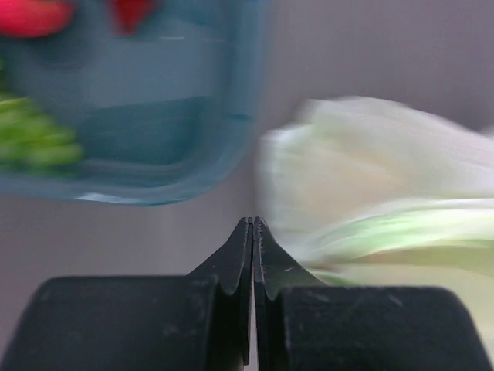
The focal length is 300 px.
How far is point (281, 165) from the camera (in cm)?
30.5
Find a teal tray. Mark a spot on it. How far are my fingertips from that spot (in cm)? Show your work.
Where the fingertips would meet: pixel (252, 224), depth ≈ 14.9 cm
Teal tray: pixel (158, 102), depth ≈ 30.3 cm
Ahead = object depth − fingertip depth = 30.3 − 14.9 = 15.4 cm
Right of the fingertips ≈ -9.4 cm
Down from the fingertips ≈ -10.3 cm
Total distance = √(ahead² + right² + down²) = √(15.4² + (-9.4)² + (-10.3)²) = 20.8 cm
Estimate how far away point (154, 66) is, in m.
0.303
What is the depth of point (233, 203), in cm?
30.9
